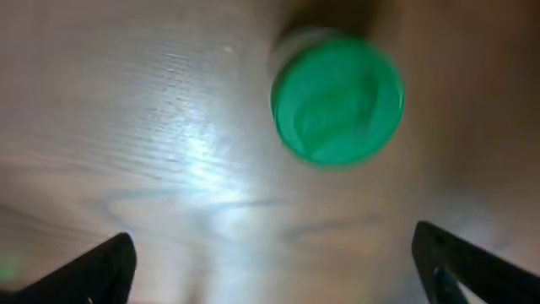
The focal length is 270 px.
Q: Give me the width of the green lid at (338, 88), please. Round it.
A: 0.06 metres
Q: Give me the range from the camera to the green lid at (338, 88). Round it.
A: 0.13 metres
